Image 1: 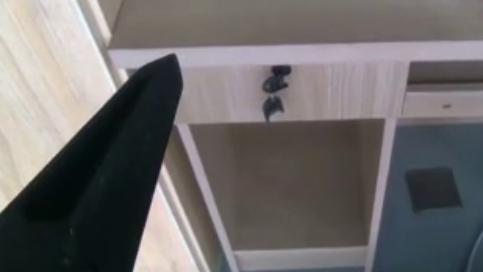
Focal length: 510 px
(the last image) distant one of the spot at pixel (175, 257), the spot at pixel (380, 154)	The spot at pixel (175, 257)
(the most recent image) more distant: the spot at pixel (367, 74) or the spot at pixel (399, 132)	The spot at pixel (399, 132)
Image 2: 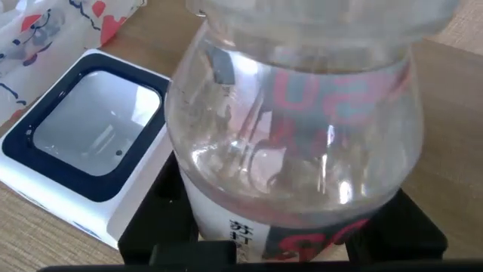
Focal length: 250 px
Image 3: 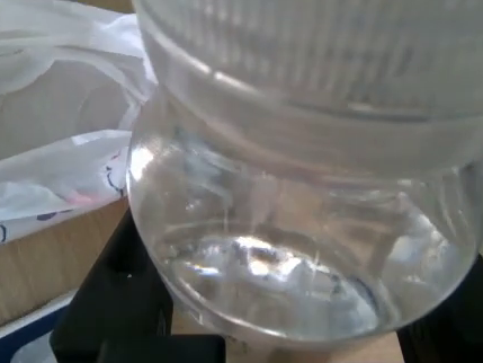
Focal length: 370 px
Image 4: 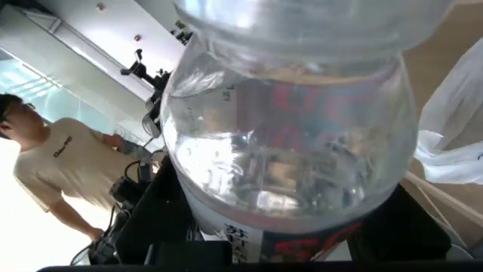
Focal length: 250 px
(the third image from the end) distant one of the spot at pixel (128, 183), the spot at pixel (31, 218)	The spot at pixel (31, 218)
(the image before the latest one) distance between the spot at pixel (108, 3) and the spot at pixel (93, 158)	27 centimeters
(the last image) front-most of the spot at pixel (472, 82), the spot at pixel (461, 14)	The spot at pixel (472, 82)
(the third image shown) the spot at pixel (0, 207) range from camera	23 centimeters
